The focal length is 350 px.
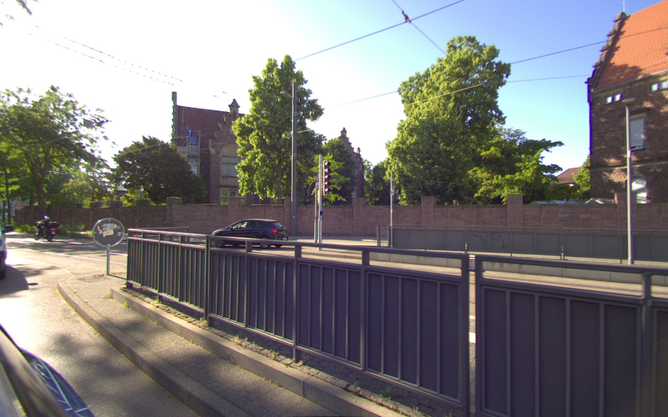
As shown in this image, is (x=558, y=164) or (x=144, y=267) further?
(x=558, y=164)

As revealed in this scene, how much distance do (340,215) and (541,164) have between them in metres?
18.3

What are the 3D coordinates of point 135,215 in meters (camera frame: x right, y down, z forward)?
(-15.65, 0.63, 28.14)

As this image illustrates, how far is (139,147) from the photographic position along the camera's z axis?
120 feet

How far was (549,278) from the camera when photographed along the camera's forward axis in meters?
8.85

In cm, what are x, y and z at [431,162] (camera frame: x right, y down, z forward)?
(718, -308, 2430)

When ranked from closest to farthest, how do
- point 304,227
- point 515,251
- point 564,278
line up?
point 564,278 → point 515,251 → point 304,227

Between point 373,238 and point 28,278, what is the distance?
17934 mm

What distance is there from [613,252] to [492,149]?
61.3 feet

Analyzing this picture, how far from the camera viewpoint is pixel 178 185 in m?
36.3

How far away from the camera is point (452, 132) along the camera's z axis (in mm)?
24619

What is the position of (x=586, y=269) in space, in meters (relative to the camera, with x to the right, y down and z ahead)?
(6.47, 1.52, 8.74)

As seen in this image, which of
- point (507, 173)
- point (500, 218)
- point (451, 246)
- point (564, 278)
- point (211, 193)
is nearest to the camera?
point (564, 278)

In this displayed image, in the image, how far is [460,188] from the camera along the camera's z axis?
23.8m

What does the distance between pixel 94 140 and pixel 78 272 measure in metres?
30.5

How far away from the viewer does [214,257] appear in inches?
542

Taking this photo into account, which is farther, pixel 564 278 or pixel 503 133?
pixel 503 133

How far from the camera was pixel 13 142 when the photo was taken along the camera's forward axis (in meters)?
30.7

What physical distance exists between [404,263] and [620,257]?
20.2 feet

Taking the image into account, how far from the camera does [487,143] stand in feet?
94.2

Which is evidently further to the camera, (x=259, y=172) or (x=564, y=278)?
(x=259, y=172)

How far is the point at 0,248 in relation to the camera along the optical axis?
8587 millimetres

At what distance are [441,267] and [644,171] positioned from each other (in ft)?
89.9
